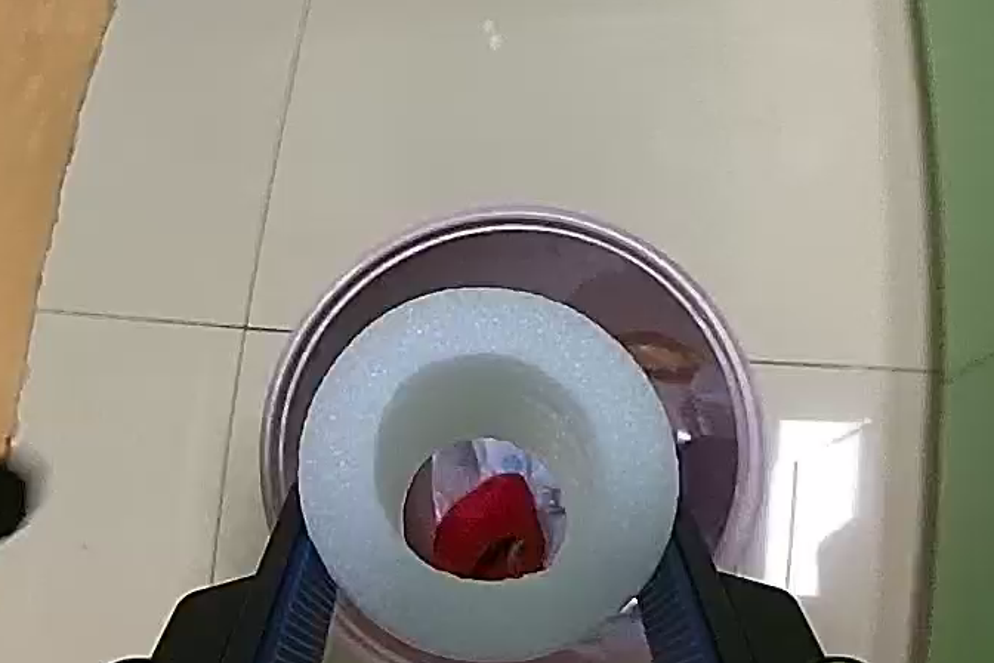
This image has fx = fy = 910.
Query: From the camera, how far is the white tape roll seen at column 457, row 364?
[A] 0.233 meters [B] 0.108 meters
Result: B
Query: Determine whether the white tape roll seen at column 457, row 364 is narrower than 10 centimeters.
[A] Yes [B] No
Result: A
